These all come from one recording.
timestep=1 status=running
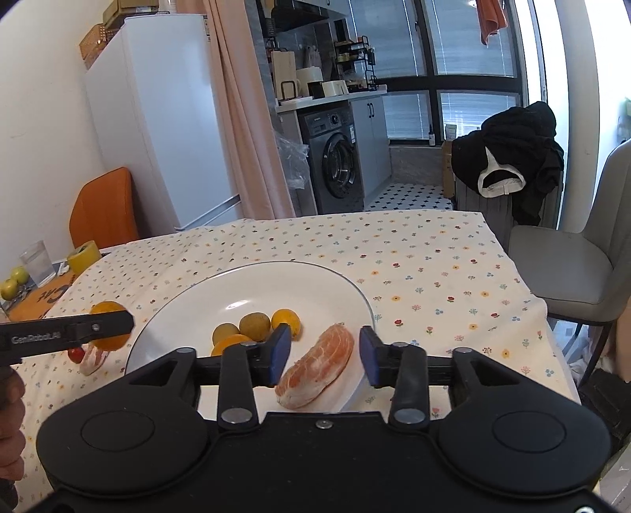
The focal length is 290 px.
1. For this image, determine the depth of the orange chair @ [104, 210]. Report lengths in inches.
38.1 inches.
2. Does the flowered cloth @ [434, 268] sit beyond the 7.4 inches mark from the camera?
Yes.
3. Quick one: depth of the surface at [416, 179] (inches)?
100.4 inches.
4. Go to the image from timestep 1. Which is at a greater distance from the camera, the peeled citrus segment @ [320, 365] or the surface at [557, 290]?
The surface at [557, 290].
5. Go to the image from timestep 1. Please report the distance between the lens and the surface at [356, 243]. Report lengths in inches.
14.8 inches.
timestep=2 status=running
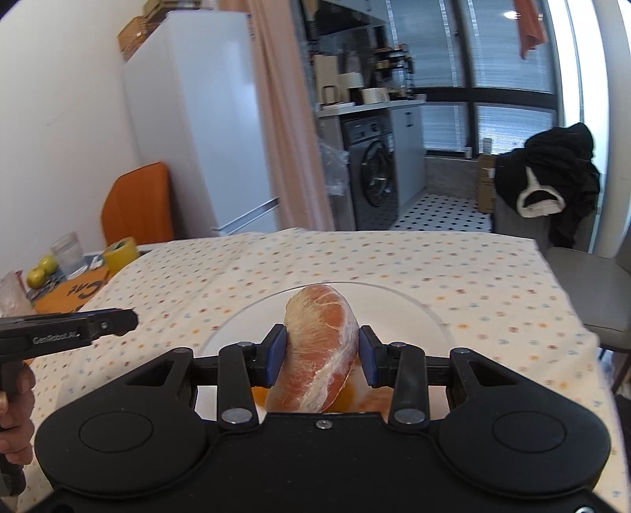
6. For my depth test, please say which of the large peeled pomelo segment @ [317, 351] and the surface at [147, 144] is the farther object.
The surface at [147, 144].
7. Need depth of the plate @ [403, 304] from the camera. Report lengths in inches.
9.9 inches.
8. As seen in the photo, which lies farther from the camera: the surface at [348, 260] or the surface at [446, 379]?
The surface at [348, 260].
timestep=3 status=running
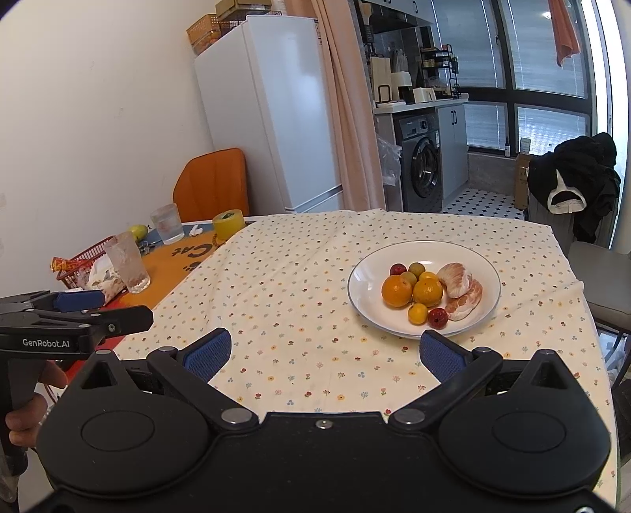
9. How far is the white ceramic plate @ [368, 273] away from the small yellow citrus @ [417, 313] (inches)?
4.2 inches.
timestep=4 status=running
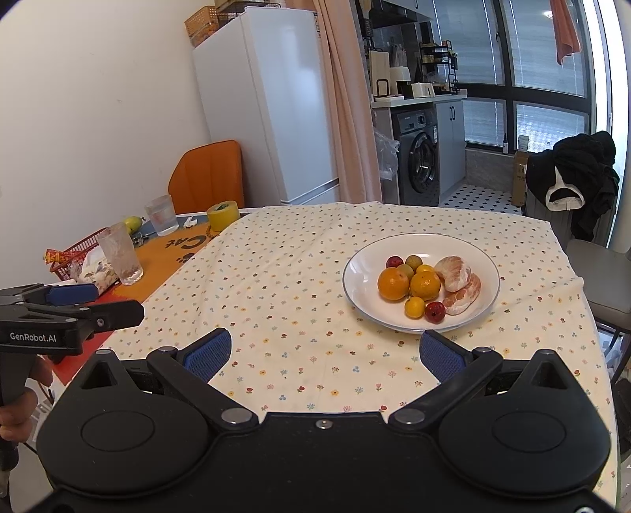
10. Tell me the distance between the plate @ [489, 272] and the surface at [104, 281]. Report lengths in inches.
29.2 inches.
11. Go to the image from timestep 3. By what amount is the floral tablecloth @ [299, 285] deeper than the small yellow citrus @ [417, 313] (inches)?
5.3 inches.
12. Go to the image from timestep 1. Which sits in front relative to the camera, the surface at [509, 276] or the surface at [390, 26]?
The surface at [509, 276].
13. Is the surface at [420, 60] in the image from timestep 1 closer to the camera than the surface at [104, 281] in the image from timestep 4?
No.
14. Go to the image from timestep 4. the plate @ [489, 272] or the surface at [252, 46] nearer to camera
The plate @ [489, 272].
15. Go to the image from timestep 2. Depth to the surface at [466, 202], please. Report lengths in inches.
91.8 inches.
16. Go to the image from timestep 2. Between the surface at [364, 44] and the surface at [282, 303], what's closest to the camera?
The surface at [282, 303].
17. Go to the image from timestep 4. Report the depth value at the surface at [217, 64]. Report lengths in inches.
41.0 inches.
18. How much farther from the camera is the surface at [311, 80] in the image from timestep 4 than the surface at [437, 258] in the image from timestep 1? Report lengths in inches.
31.0 inches.
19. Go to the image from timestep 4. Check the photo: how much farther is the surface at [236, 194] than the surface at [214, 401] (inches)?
43.8 inches.
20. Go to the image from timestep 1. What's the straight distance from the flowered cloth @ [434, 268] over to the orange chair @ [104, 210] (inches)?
49.3 inches.
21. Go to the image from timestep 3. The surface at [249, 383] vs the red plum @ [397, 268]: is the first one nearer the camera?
Yes.
